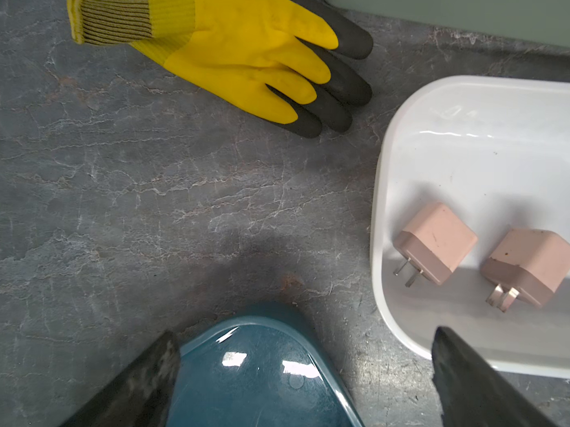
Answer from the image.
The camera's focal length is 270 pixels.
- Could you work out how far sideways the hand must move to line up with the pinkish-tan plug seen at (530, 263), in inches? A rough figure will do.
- Probably 6 in right.
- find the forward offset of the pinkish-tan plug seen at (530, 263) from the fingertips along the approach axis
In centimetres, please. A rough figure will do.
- 8 cm from the fingertips.
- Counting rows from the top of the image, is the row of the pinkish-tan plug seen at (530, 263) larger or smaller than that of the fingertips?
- The row number is smaller for the pinkish-tan plug seen at (530, 263).
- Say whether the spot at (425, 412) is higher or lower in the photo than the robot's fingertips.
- The spot at (425, 412) is lower in the photo.
